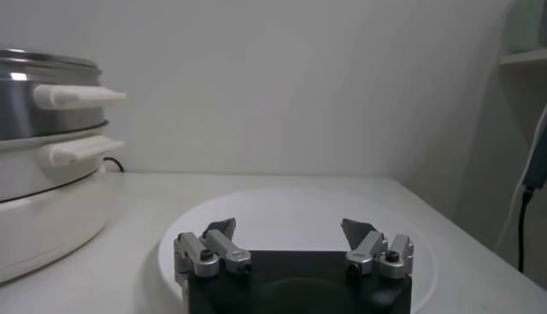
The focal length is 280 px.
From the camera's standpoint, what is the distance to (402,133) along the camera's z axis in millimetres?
656

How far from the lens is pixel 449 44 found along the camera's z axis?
607 mm

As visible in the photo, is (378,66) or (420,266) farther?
(378,66)

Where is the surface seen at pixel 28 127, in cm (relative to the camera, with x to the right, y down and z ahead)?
(-24.3, -3.0, 27.1)

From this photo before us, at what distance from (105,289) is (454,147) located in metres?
0.73

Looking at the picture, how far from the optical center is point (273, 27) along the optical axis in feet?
1.95

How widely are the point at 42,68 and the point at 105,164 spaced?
0.44 meters

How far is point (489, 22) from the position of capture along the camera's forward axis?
59.7 centimetres

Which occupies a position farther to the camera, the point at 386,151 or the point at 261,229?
the point at 386,151

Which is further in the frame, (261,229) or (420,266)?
(261,229)

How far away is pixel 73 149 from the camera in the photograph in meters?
0.29

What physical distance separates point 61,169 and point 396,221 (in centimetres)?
42.7

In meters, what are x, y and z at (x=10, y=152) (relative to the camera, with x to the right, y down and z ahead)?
(-0.254, -0.006, 0.266)

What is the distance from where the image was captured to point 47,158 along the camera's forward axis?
0.28 m

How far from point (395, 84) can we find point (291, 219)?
402mm

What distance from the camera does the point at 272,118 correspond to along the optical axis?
0.64 metres

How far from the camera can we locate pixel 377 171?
679mm

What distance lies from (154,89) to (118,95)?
12.02 inches

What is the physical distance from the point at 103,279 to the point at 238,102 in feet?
1.42

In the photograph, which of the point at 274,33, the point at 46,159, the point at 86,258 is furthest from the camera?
the point at 274,33

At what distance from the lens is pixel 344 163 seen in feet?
2.20

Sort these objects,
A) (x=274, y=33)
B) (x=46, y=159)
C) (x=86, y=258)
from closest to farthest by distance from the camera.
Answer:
(x=46, y=159)
(x=86, y=258)
(x=274, y=33)

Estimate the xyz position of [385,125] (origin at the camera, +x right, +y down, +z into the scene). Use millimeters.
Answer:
(252, -75, 650)
